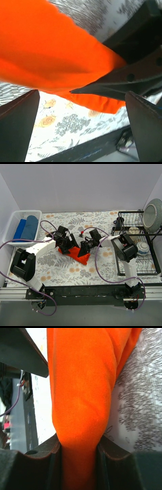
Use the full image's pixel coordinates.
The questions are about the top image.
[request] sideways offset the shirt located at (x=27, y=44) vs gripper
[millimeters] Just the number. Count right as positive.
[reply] -39
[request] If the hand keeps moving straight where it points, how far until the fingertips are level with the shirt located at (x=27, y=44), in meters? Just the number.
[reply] 0.01
